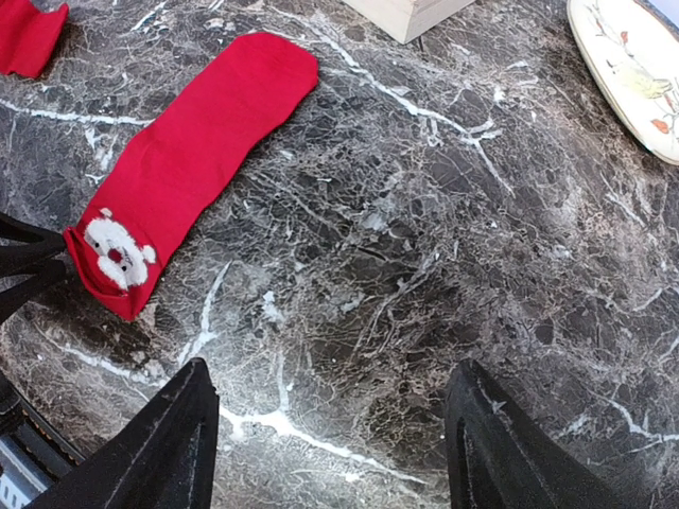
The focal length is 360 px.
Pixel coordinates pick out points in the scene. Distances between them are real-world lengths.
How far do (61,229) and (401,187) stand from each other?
24.1cm

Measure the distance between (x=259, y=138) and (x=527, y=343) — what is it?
0.214 m

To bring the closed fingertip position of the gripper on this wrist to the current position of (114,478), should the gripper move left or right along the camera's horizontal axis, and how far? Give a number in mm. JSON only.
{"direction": "left", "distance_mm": 37}

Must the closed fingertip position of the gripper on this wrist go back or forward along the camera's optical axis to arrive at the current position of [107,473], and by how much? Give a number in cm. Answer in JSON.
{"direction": "back", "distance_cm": 3.6}

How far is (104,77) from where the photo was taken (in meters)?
0.232

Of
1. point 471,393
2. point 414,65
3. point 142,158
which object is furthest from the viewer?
point 414,65

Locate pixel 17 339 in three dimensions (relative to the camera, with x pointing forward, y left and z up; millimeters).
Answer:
(204, 240, -65)

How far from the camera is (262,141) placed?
22.3cm

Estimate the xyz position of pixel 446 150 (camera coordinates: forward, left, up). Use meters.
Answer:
(0.222, -0.076, 0.069)

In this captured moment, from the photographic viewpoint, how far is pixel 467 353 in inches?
8.05

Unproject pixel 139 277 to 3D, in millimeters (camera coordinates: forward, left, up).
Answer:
(205, 118, -14)

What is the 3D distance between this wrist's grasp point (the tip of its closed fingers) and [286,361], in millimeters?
130

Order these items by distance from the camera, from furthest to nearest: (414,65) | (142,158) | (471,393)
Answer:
(414,65) > (142,158) > (471,393)

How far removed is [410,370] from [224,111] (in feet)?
0.657

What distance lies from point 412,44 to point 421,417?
10.09 inches

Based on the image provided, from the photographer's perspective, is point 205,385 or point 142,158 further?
point 142,158

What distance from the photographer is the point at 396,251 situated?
0.699 ft

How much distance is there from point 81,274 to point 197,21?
211mm

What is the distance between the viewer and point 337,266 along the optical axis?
8.34 inches

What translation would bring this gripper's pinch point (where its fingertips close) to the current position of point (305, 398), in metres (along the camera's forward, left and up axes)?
(0.121, 0.015, -0.054)

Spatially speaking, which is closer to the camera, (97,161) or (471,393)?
(471,393)

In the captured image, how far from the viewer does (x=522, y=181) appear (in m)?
0.219

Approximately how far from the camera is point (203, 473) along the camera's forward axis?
0.078 metres

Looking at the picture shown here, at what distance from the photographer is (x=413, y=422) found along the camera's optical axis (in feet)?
0.653

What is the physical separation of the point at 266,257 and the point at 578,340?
21.6cm

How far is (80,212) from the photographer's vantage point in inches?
8.55

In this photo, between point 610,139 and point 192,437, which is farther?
point 610,139
